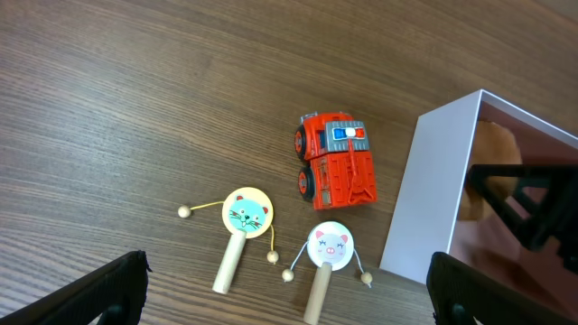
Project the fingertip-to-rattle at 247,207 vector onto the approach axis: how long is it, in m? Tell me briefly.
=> Looks like 0.170 m.
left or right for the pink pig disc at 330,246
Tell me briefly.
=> right
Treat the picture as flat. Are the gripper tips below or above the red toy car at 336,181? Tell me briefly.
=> The gripper tips appear below the red toy car at 336,181 in the picture.
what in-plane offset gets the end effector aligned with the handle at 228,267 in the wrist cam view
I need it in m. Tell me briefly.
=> Slide 0.056 m left and 0.133 m down.
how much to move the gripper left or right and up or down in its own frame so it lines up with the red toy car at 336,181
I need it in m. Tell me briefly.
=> Go 0.041 m right and 0.055 m down.
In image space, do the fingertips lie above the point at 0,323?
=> Yes.
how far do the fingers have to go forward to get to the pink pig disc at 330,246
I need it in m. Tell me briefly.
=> 0.163 m or so.
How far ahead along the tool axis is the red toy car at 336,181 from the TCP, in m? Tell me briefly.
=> The red toy car at 336,181: 0.151 m.
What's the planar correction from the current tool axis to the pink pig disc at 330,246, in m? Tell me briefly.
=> Shift 0.042 m right and 0.139 m down.
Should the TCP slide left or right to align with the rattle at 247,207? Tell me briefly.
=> For the rattle at 247,207, it's left.
